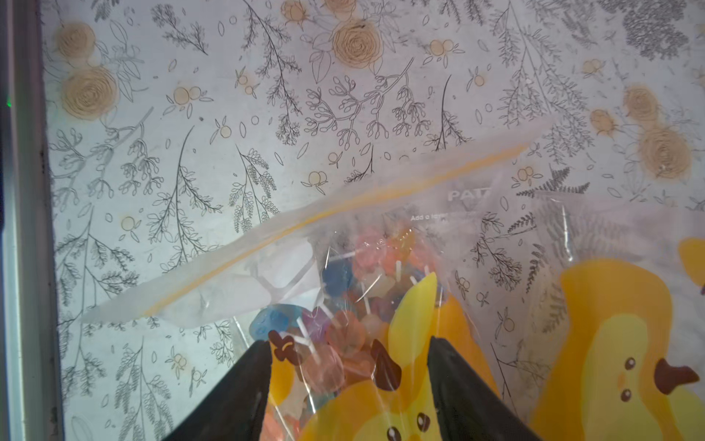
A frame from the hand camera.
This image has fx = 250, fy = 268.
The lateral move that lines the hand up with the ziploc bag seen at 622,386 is 165 mm to the right.
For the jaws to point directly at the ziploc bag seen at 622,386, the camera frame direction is down.
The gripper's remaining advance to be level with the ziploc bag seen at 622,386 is 29 mm.
